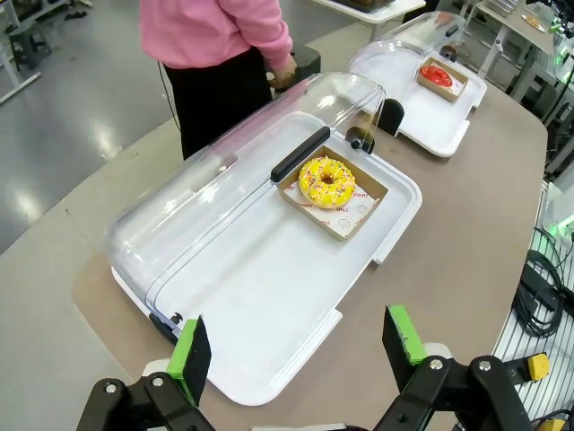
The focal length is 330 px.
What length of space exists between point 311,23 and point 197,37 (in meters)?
2.541

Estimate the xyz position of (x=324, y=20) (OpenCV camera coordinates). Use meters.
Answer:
(0.363, -1.938, 2.737)

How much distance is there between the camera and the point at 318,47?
2427 millimetres

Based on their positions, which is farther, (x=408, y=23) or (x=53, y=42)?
(x=53, y=42)

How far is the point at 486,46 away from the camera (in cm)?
283.8

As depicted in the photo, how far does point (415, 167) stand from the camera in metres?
0.606

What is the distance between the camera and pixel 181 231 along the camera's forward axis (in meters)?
0.296

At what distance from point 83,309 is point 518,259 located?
771 millimetres

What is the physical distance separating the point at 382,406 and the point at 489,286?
28.4cm

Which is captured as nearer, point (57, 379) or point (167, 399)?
point (167, 399)

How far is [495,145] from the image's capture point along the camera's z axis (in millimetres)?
681

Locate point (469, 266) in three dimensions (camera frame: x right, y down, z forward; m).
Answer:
(0.321, 0.082, 0.505)

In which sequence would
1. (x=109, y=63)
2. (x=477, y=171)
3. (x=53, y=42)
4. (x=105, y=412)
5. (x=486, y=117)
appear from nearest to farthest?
(x=105, y=412) → (x=477, y=171) → (x=486, y=117) → (x=109, y=63) → (x=53, y=42)

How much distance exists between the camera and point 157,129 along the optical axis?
1.805 metres

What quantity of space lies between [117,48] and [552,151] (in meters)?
3.647

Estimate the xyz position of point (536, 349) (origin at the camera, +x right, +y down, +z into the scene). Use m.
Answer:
(0.599, 0.312, 0.567)

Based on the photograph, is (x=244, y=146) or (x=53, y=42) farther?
(x=53, y=42)

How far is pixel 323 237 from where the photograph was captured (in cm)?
50.1

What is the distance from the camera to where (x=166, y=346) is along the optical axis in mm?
400

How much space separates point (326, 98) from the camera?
407 mm

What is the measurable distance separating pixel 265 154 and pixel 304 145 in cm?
4.4

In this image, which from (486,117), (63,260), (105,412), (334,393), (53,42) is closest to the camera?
(105,412)

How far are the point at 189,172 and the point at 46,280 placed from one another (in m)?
1.476
